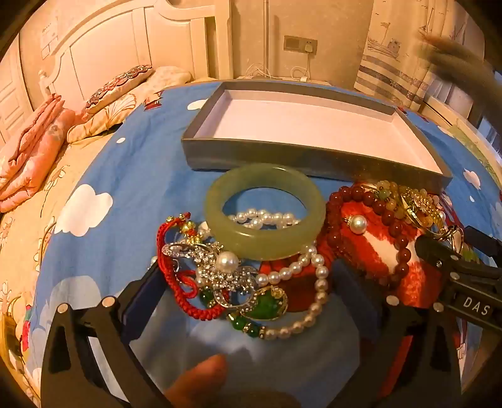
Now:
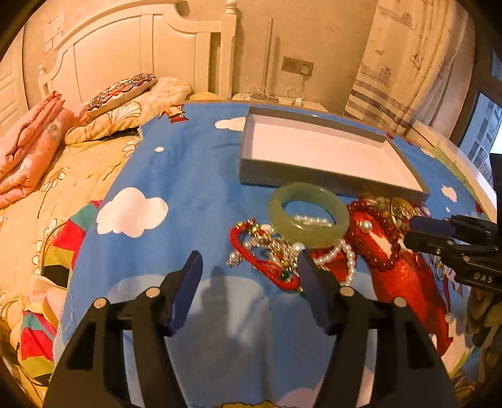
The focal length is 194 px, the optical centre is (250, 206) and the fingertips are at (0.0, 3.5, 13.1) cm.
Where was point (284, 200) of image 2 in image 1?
[237, 189]
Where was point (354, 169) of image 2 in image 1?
[349, 145]
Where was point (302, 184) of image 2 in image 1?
[263, 166]
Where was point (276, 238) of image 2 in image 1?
[203, 244]
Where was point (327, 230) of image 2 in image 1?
[280, 234]
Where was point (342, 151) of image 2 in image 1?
[337, 123]
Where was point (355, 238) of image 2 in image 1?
[339, 241]
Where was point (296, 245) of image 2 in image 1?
[224, 256]
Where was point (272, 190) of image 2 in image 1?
[219, 176]
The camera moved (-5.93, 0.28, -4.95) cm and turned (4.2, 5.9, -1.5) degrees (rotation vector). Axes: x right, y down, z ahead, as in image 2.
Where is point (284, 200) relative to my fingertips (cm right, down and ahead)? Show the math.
In image 1: (237, 189)
Lens distortion: small
With the camera's turn undone = (237, 189) rotated by (-4.2, -5.9, 1.5) degrees = (217, 203)
Disparity in x = 217 - 284 = -67 px
Pixels from centre = 217 - 250 = -33 px
Depth = (focal length * move right - pixels from centre * move ahead) / disparity = (194 * (-5.93) - (-33) * (-4.95)) / (-67) = (-1150.42 - 163.35) / (-67) = -1313.77 / (-67) = 19.6 cm
Right of the camera = (x - centre x) * depth / focal length = (284 - 250) * 19.6 / 194 = 3.4 cm
Down from the camera = (y - centre y) * depth / focal length = (200 - 206) * 19.6 / 194 = -0.6 cm
From the fingertips = (right, down, depth) - fingertips = (3.4, -0.6, 19.6) - (0.0, 3.5, 13.1) = (3.4, -4.1, 6.5) cm
Would the fingertips close on that exact spot? no
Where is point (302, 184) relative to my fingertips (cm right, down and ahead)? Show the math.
In image 1: (263, 166)
Lens distortion: small
With the camera's turn undone = (263, 166) rotated by (-4.2, -5.9, 1.5) degrees = (244, 181)
Disparity in x = 244 - 302 = -58 px
Pixels from centre = 244 - 250 = -6 px
Depth = (focal length * move right - pixels from centre * move ahead) / disparity = (194 * (-5.93) - (-6) * (-4.95)) / (-58) = (-1150.42 - 29.7) / (-58) = -1180.12 / (-58) = 20.3 cm
Right of the camera: about 5.6 cm
Down from the camera: about -2.4 cm
From the fingertips = (right, down, depth) - fingertips = (5.6, -2.4, 20.3) - (0.0, 3.5, 13.1) = (5.6, -5.9, 7.2) cm
Would the fingertips close on that exact spot? no
